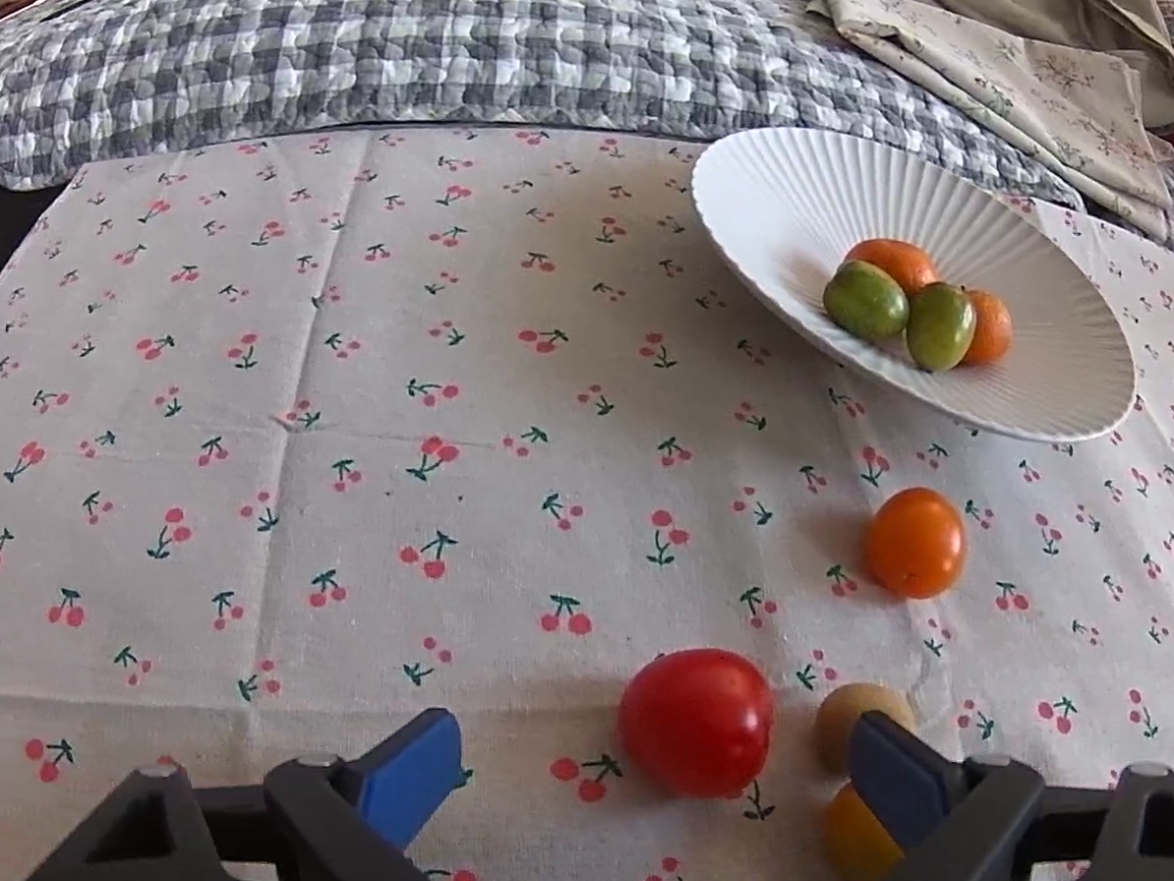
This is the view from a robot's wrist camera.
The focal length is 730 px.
Pushing the red tomato seen at (x=697, y=721) to the white ribbed plate seen at (x=746, y=183) moves it, in depth from the camera, farther
The answer for where the yellow-orange tomato seen at (x=854, y=837) is vertically in the image relative to the orange tomato seen at (x=915, y=544) is down.
The orange tomato seen at (x=915, y=544), compared to the red tomato seen at (x=697, y=721), appears on the right side in the image.
Judged by distance to the camera, the white ribbed plate seen at (x=746, y=183) versus the yellow-orange tomato seen at (x=854, y=837) is farther.
The red tomato seen at (x=697, y=721) is the target; the vertical direction the white ribbed plate seen at (x=746, y=183) needs to travel in the image is down.
Horizontal centring requires the yellow-orange tomato seen at (x=854, y=837) to move toward the left.
